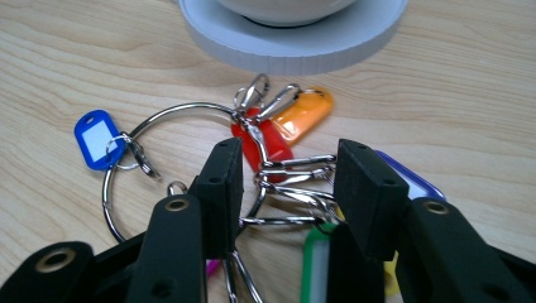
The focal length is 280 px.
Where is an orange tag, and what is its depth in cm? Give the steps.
Location: (295, 121)
Opposite edges: (295, 102), (314, 125)
Span in the image = √((314 − 295)² + (125 − 102)²) = 30 px
Actual span ≈ 1.6 cm
Depth = focal length × actual span ÷ span in the image = 280 × 1.6 ÷ 30 = 14.9 cm
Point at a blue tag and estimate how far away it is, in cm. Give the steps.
Location: (95, 129)
Opposite edges: (81, 149), (117, 130)
Span in the image = √((117 − 81)² + (149 − 130)²) = 41 px
Actual span ≈ 2.1 cm
Depth = focal length × actual span ÷ span in the image = 280 × 2.1 ÷ 41 = 14.3 cm
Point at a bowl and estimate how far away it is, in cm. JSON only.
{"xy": [274, 13], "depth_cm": 14.9}
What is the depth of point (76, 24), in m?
0.218
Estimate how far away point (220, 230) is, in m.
0.075
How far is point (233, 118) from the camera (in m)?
0.154
